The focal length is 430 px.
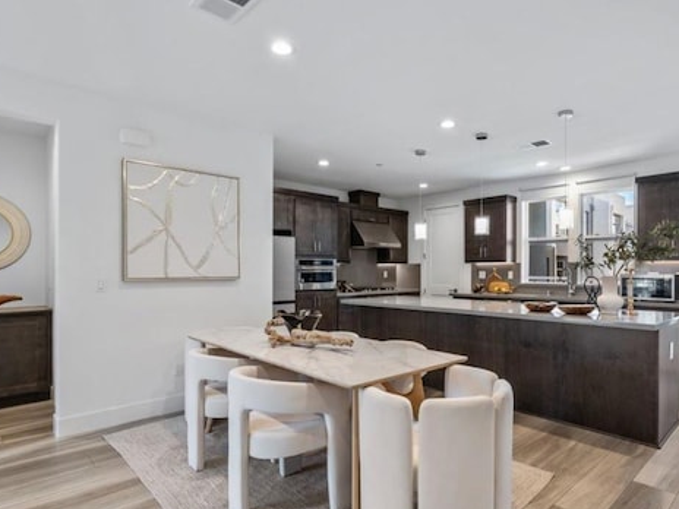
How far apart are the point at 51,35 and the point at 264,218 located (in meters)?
2.17

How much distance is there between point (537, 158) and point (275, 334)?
13.6ft

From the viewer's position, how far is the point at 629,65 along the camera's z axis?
2841mm

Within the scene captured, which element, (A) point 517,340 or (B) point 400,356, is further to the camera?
(A) point 517,340

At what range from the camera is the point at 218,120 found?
422 cm

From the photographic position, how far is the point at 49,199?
4676mm

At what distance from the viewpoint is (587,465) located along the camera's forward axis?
2.66 m

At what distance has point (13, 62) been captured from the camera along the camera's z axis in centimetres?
320

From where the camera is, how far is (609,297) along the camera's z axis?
3.56 meters

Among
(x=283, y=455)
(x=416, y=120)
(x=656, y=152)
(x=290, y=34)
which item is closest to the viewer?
(x=283, y=455)

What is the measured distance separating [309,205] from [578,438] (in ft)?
14.7

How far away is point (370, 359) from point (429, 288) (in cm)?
551

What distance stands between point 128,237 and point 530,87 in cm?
341

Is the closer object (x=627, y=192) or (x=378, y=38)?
(x=378, y=38)

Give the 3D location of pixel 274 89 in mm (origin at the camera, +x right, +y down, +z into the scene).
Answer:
(-488, -1270, 3497)

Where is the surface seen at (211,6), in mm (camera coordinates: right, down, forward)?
(-664, -1306, 2437)

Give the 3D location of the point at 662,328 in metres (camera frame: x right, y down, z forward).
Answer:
(2.35, 0.54, 2.94)

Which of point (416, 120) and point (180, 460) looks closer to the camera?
point (180, 460)

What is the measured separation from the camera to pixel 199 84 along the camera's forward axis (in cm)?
343

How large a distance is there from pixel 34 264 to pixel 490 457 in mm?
4833

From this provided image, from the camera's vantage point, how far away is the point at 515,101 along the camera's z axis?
11.7 feet

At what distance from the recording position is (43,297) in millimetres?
4742

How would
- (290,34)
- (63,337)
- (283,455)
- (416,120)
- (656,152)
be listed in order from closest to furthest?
(283,455), (290,34), (63,337), (416,120), (656,152)
